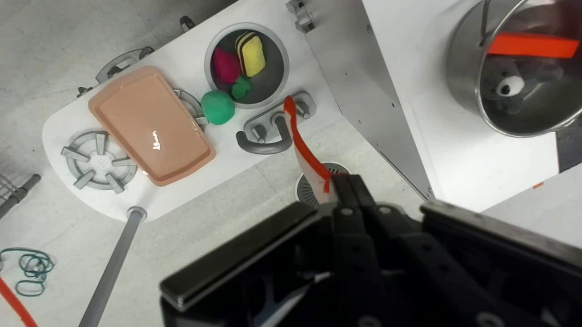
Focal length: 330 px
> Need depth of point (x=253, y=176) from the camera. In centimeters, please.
It's 129.7 cm away.
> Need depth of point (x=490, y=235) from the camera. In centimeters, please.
It's 10.7 cm away.
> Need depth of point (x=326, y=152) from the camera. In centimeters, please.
It's 125.9 cm away.
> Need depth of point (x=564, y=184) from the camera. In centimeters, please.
It's 141.2 cm away.
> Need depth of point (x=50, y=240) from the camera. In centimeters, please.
It's 129.8 cm away.
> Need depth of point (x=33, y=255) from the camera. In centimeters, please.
It's 131.9 cm away.
